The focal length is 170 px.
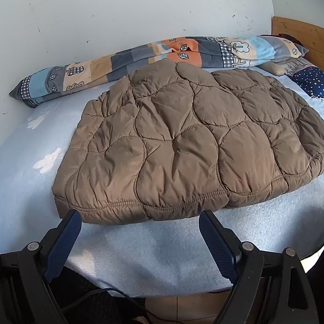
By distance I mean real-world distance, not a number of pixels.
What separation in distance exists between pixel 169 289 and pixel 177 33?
1.32 metres

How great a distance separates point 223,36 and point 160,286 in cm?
143.0

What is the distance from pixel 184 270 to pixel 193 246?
1.29 inches

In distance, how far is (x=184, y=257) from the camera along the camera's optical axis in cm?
17.5

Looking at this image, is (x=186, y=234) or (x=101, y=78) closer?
(x=186, y=234)

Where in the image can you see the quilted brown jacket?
[190,147]

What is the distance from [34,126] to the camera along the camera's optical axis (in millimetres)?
508

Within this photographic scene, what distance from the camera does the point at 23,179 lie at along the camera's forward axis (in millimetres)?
299

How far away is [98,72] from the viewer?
2.193ft

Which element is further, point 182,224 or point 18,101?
point 18,101

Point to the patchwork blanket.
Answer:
(168, 55)

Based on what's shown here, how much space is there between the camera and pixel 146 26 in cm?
87.9

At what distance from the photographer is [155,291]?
0.478ft

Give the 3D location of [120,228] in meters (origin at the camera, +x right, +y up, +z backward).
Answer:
(-0.055, -0.091, -0.210)

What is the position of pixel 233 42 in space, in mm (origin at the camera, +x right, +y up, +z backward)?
(372, 585, -617)

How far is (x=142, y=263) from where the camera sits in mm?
173

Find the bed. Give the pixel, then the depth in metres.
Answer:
(141, 252), 0.184 metres

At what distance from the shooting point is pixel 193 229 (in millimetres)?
199

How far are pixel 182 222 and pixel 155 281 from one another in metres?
0.08

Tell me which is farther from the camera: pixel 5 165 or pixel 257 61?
pixel 257 61
